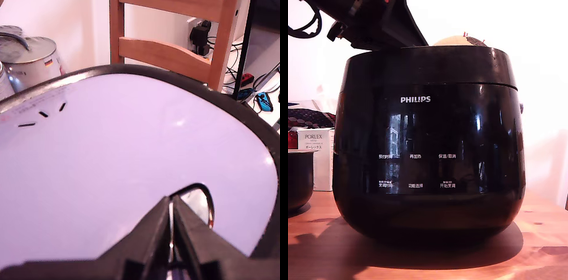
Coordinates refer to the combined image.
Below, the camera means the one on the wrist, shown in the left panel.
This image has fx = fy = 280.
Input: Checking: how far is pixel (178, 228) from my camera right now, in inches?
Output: 4.1
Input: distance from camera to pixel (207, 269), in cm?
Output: 6.5
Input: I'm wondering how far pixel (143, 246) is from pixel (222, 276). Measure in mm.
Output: 38
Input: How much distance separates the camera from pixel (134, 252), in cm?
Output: 8.3
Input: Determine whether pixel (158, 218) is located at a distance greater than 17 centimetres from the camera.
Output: No.
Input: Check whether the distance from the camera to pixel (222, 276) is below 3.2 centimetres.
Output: No.
